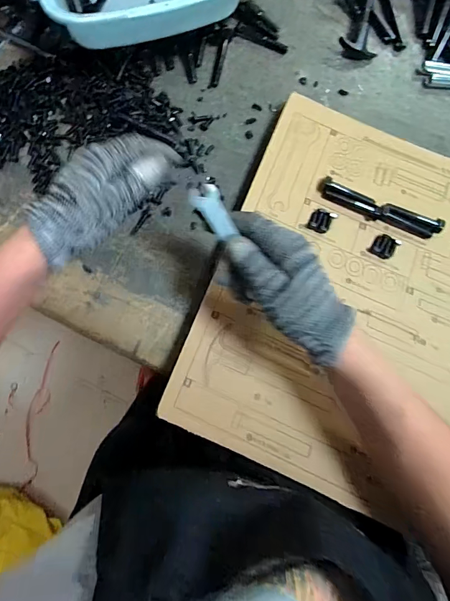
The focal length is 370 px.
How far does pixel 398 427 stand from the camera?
1.026 feet

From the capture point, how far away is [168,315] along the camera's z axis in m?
0.408

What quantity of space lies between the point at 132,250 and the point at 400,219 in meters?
0.294

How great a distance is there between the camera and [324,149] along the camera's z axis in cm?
41.8

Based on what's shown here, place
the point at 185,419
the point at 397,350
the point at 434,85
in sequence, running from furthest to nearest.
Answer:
the point at 434,85 > the point at 397,350 > the point at 185,419

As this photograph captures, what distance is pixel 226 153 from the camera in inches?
16.66

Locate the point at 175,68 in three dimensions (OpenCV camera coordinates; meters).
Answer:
(-0.064, -0.304, 0.425)

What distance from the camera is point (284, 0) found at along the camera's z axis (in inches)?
17.70

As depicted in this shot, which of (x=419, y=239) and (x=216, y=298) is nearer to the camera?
(x=216, y=298)

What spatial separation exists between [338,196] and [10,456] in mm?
1087

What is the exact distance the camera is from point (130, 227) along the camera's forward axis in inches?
15.86

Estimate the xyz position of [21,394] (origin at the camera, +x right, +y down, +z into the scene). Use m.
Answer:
(-0.574, 0.240, 1.067)

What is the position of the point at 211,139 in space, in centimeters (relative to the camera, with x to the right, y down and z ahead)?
(-1.8, -19.9, 42.2)

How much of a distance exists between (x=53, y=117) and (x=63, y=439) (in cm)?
93.3

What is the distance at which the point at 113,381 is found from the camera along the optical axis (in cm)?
111.8

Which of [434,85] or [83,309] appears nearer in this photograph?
[83,309]

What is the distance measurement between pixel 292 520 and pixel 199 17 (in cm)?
46.4

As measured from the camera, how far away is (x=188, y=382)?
379 mm

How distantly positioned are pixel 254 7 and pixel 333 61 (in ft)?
0.424

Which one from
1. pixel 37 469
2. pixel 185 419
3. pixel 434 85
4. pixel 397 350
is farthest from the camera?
pixel 37 469

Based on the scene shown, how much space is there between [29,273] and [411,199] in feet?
1.326

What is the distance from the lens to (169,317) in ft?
1.338

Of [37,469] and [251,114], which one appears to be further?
[37,469]
